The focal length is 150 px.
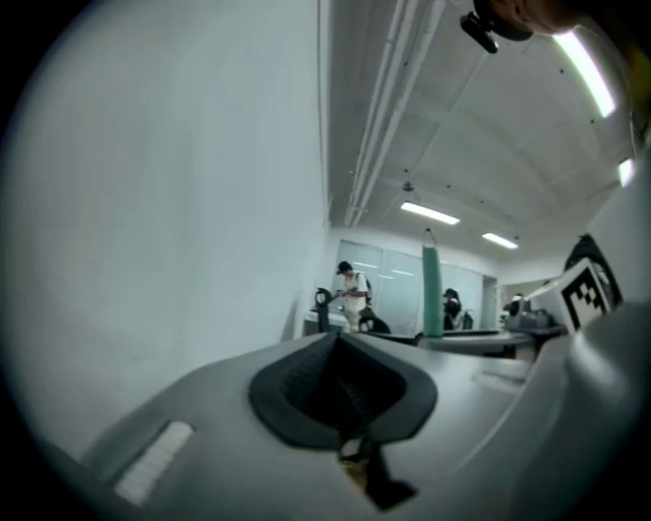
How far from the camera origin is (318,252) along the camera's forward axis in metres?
2.322

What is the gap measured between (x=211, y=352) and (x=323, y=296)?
103.6 centimetres

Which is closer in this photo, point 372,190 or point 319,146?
point 319,146

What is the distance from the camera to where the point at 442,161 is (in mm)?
2135

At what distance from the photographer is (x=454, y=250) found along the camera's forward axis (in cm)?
345.2

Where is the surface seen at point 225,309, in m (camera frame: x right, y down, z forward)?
(-0.296, 0.143, 0.369)

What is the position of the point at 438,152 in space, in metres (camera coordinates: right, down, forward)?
(1.873, -1.856, 2.003)

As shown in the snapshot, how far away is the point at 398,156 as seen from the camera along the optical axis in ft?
7.787

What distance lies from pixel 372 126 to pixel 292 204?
4.125ft

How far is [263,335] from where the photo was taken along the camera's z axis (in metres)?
0.680

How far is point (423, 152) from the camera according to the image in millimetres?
2118

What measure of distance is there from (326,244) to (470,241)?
13.778 ft

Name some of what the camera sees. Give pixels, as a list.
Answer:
- broom handle [431, 286]

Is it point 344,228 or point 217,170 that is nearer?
point 217,170

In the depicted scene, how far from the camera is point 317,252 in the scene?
2246 mm

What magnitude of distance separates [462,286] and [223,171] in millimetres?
4843

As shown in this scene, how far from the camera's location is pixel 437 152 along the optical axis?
201.4 centimetres

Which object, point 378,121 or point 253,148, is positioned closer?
point 253,148
